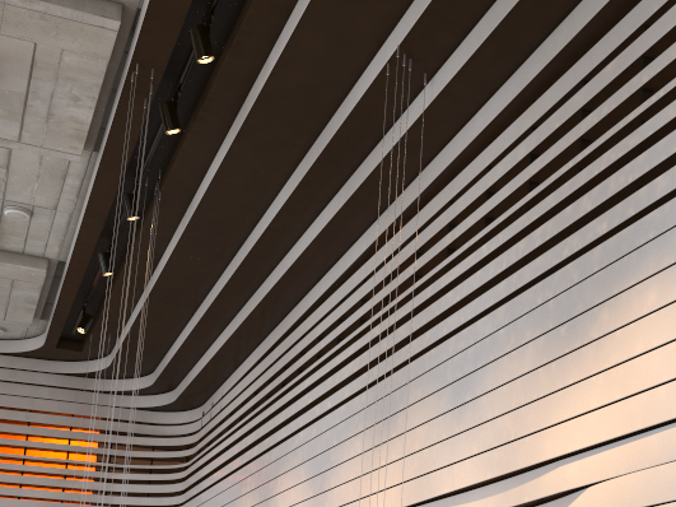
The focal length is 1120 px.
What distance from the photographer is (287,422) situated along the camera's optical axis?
10888 millimetres

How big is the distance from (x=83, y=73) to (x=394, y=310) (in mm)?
2929

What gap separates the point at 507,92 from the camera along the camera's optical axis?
7.19 m

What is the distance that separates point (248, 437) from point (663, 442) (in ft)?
25.1

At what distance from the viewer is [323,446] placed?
9453 millimetres

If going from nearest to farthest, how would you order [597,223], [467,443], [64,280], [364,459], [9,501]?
[597,223], [467,443], [364,459], [64,280], [9,501]

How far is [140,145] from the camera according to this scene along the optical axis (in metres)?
9.97

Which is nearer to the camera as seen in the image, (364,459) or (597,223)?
(597,223)

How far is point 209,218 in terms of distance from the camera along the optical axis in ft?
34.5

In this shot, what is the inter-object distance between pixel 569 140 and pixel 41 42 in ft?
13.3

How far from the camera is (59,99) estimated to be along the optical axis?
30.1ft

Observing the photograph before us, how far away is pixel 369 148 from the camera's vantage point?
862 cm

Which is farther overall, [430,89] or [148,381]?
[148,381]

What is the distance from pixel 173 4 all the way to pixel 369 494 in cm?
367

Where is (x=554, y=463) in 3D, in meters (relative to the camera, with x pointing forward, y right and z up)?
(5.76, 1.13, -1.09)

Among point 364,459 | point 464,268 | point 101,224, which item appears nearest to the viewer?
point 464,268

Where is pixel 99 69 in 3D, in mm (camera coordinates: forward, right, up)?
(8698, -1769, 1343)

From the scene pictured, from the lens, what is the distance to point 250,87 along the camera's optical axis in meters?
8.65

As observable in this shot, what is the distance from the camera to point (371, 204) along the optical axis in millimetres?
9105

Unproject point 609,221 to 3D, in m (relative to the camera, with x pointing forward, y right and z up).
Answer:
(5.70, 1.36, 0.16)

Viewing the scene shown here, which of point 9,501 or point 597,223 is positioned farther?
point 9,501

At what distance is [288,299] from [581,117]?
542 cm

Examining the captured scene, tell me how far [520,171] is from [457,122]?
78cm
